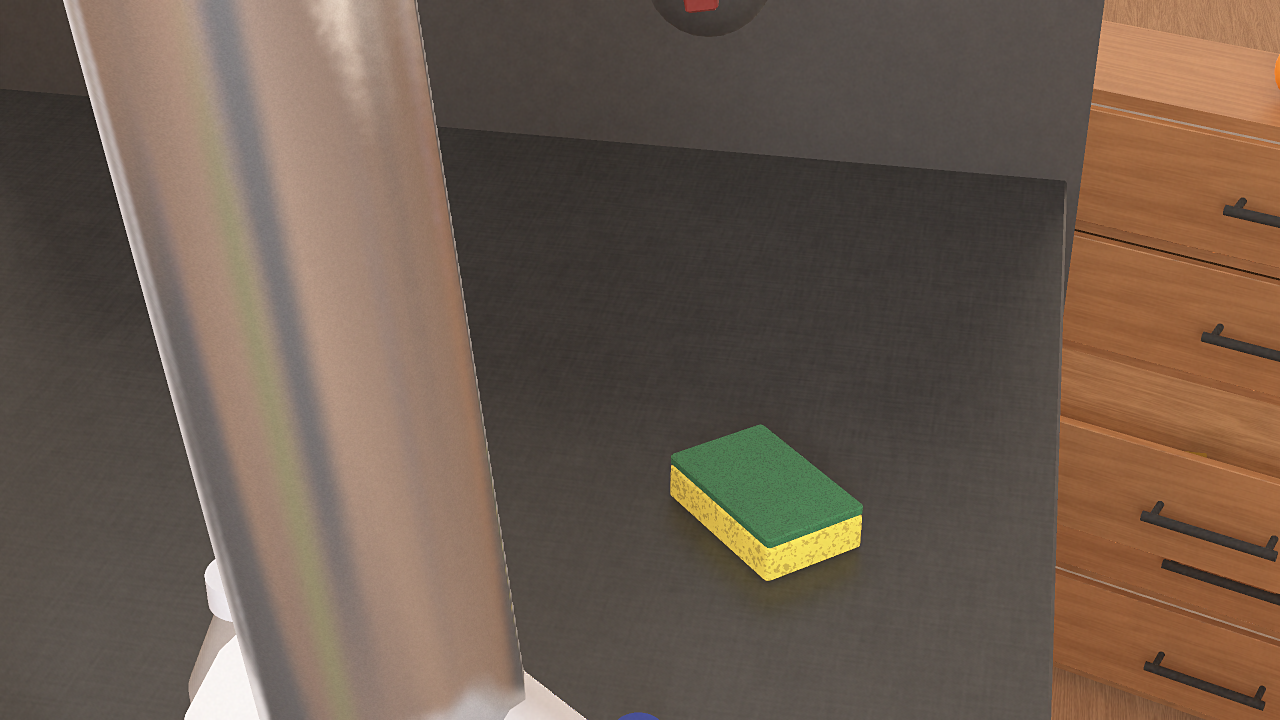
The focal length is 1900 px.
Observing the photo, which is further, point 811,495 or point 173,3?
point 811,495

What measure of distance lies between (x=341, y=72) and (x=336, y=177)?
0.080ft

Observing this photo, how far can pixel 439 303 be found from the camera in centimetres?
46.9

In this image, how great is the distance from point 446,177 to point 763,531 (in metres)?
0.546

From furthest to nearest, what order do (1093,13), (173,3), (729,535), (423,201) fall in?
(1093,13), (729,535), (423,201), (173,3)

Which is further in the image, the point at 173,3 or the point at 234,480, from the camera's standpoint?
the point at 234,480

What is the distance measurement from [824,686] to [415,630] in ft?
1.541

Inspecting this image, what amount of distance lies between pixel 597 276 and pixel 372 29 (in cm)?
89.4

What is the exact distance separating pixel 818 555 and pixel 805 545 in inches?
0.54

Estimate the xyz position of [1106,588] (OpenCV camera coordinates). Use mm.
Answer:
(546, 267, 2229)

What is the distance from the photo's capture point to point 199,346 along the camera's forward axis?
45.5cm

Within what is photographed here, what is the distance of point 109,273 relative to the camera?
1.316m

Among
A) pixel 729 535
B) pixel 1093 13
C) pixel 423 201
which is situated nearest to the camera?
pixel 423 201

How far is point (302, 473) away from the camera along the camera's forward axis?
47.0 cm

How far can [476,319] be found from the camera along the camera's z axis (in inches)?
49.63

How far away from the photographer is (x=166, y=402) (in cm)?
116.9

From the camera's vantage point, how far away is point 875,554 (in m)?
1.036

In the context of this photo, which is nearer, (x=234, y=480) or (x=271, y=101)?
(x=271, y=101)

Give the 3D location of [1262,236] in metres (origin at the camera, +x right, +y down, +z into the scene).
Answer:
(0.632, -0.125, 1.934)

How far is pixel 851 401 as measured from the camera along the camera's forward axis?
46.16 inches

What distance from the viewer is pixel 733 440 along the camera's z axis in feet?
3.548

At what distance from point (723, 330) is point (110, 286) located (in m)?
0.420

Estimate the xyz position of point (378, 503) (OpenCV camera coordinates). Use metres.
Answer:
(-0.066, 0.036, 0.479)
